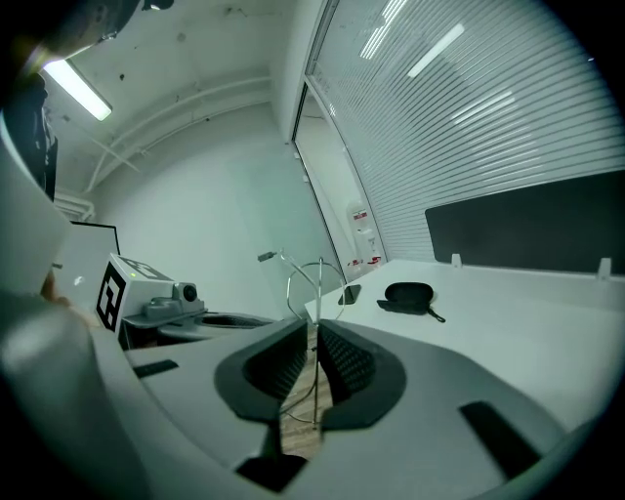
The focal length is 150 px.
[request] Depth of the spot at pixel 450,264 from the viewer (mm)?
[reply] 469 mm
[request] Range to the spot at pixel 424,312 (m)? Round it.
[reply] 0.32 m
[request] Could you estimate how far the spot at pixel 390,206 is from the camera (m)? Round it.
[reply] 0.73 m
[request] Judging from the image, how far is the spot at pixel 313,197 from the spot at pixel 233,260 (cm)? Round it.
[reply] 117 cm
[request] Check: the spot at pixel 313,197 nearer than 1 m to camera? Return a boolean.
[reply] false
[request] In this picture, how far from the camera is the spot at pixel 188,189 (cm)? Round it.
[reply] 144 cm
